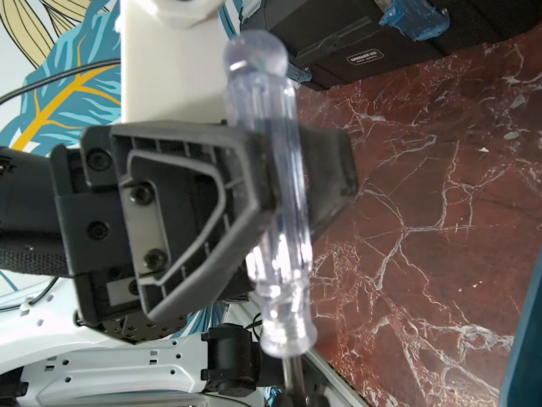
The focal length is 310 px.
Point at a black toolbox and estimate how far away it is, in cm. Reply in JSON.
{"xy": [319, 11], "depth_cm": 36.2}
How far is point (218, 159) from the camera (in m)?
0.074
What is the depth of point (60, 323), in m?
0.246
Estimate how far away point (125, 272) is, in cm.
12.5
